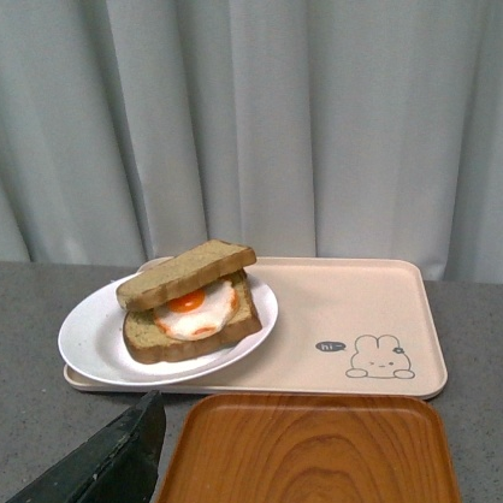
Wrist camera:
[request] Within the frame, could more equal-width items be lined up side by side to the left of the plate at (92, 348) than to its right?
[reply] no
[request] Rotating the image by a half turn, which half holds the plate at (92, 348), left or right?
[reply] right
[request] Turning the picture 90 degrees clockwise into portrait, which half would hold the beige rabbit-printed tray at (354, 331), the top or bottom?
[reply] bottom
